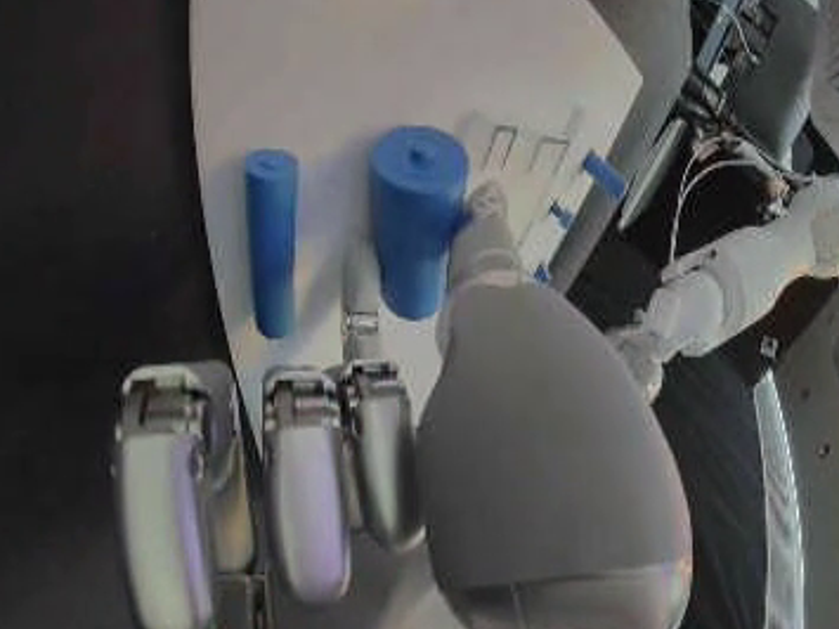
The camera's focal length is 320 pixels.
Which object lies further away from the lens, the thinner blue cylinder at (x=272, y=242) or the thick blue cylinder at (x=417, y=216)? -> The thick blue cylinder
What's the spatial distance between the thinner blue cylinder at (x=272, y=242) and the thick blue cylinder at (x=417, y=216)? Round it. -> 5 centimetres
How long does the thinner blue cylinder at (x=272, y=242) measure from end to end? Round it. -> 5 centimetres
